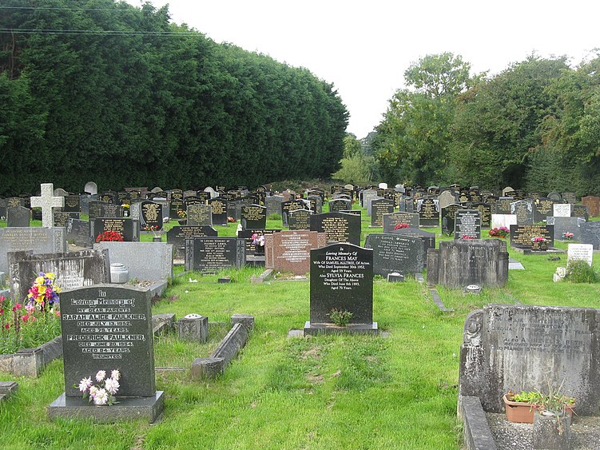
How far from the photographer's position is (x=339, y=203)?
2897cm

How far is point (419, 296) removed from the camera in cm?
1262

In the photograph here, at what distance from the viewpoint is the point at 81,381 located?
6.84m

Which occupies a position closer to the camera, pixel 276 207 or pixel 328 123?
pixel 276 207

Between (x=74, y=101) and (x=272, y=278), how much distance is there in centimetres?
2867

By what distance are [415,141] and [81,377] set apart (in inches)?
2400

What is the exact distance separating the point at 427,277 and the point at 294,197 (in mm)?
24353

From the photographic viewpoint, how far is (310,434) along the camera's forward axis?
6.33 meters

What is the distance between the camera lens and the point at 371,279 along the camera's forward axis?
9.87m

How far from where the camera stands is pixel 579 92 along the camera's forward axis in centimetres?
3553

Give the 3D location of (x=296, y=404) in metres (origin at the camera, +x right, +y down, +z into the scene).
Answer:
(-0.03, 1.84, 7.06)

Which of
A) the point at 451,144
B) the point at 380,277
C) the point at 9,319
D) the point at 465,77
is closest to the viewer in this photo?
the point at 9,319

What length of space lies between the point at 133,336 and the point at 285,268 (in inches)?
355

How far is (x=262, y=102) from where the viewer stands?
58.6 meters

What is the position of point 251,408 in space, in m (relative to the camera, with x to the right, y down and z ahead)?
(-0.50, 1.88, 7.03)

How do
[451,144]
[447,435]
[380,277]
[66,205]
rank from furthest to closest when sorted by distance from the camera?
[451,144] > [66,205] > [380,277] > [447,435]

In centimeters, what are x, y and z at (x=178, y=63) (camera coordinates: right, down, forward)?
(-833, -1108, 4717)

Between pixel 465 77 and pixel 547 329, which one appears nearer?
pixel 547 329

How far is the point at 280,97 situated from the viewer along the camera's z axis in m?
62.8

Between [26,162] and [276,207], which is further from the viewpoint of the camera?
[26,162]

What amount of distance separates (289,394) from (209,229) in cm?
1113

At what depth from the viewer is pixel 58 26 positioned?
37401 mm

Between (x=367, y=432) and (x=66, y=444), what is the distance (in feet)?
8.96
